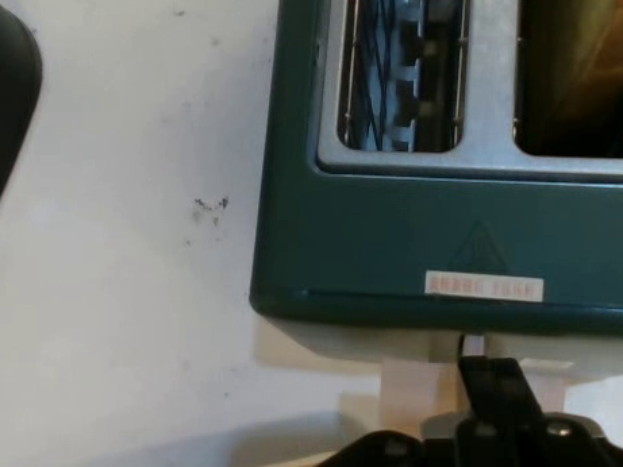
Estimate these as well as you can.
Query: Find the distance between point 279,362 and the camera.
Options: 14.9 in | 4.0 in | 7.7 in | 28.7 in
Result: 14.9 in
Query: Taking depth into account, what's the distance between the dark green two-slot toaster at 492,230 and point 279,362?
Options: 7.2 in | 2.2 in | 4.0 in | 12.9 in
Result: 7.2 in
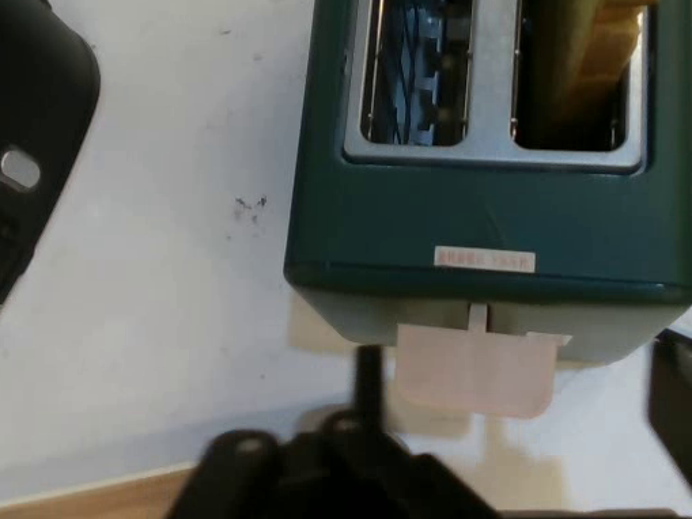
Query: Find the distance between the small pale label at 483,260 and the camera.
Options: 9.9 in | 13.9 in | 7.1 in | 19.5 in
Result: 9.9 in
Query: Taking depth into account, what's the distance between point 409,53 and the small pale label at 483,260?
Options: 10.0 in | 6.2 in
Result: 6.2 in
